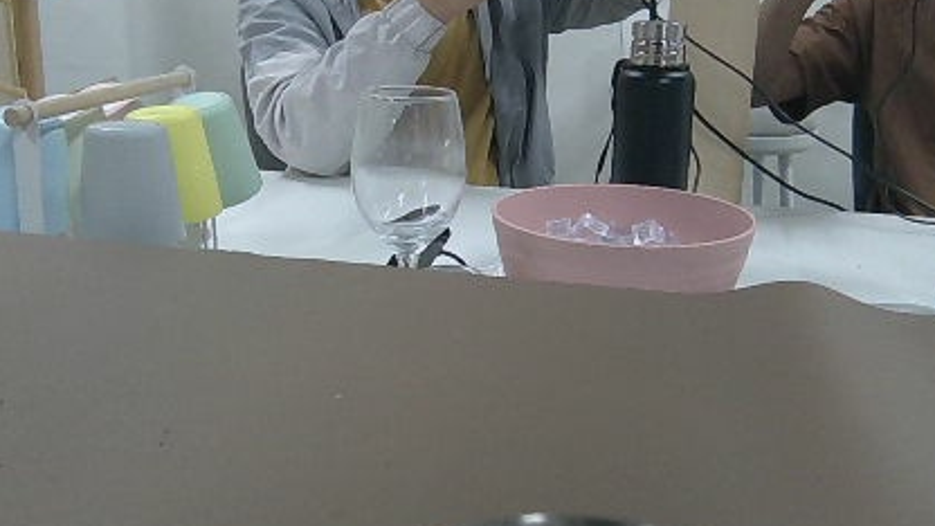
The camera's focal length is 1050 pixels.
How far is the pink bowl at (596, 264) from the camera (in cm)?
72.8
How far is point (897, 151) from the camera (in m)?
1.495
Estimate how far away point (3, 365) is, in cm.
46.3
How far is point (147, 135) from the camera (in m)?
0.728
